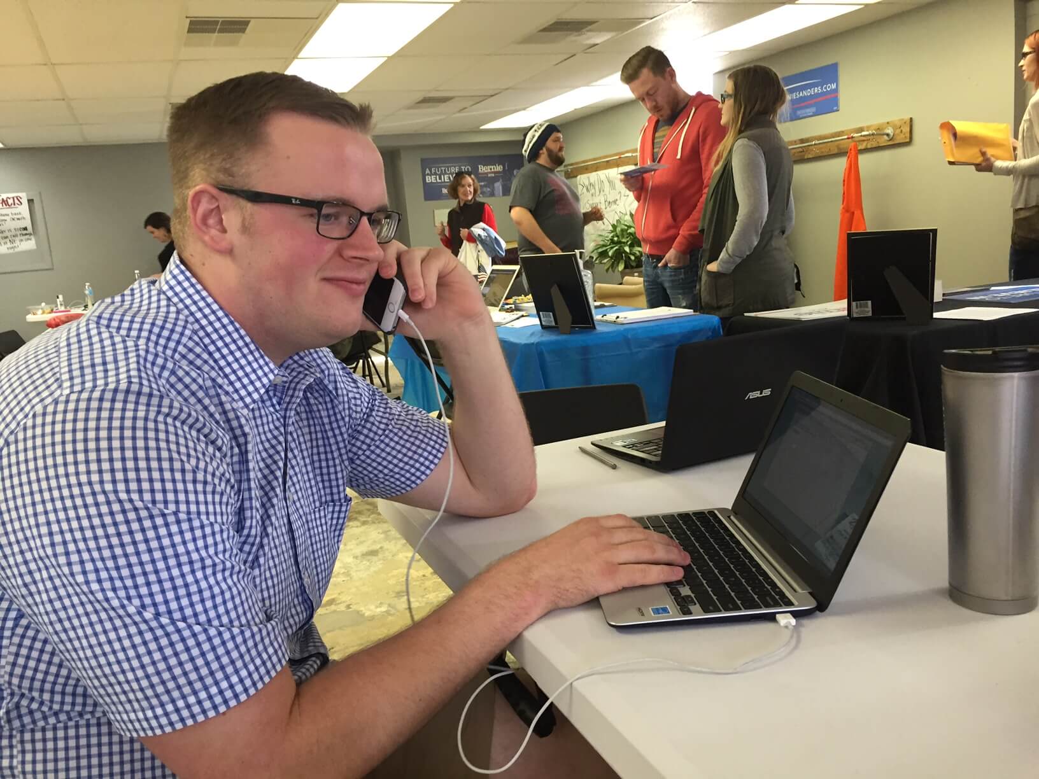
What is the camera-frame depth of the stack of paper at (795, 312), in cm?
290.1
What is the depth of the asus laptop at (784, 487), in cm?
91.2
